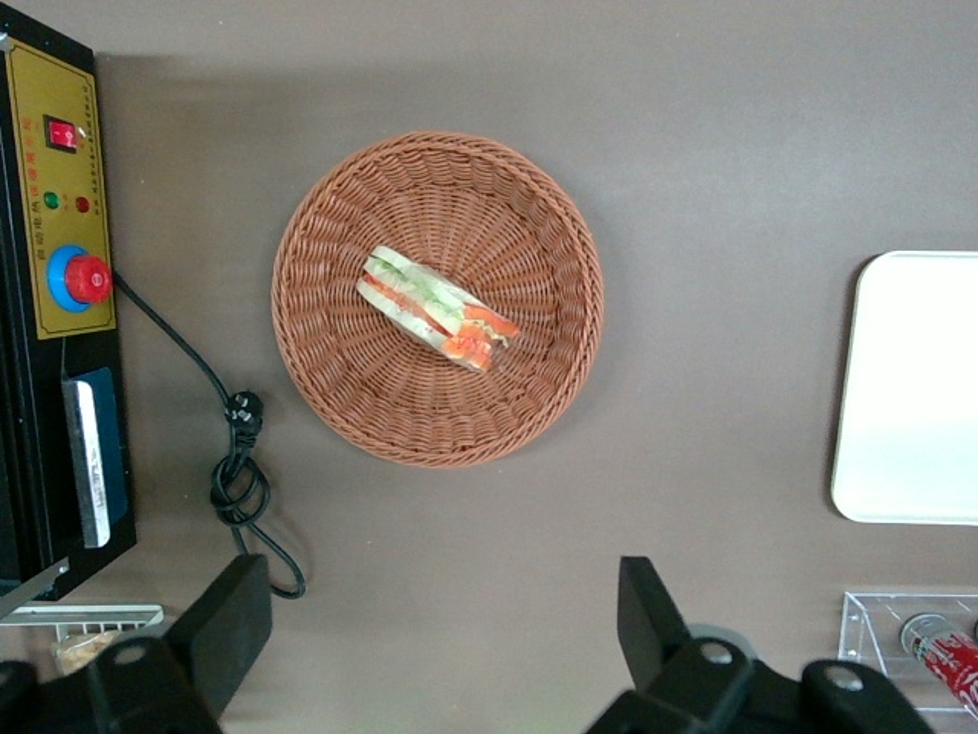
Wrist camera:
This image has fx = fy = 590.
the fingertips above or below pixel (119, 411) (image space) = below
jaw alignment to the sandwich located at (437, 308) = 3 cm left / 5 cm up
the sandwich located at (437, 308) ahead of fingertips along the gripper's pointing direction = 31 cm
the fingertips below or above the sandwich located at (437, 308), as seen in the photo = below
